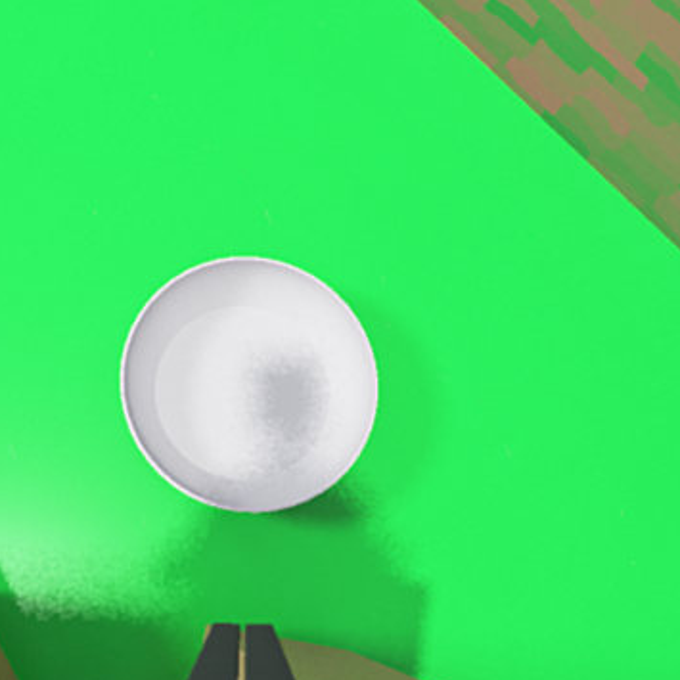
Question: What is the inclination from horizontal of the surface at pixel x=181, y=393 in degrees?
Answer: Approx. 0°

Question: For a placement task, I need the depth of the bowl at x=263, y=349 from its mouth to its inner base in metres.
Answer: Approx. 0.026m

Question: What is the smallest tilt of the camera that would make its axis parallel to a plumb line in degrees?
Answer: Approx. 22°

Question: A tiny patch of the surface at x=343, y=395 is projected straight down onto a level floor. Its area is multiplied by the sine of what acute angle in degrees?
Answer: Approx. 44°

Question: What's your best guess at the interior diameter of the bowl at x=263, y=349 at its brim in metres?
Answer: Approx. 0.116m

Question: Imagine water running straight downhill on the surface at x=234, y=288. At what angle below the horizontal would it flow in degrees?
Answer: Approx. 49°

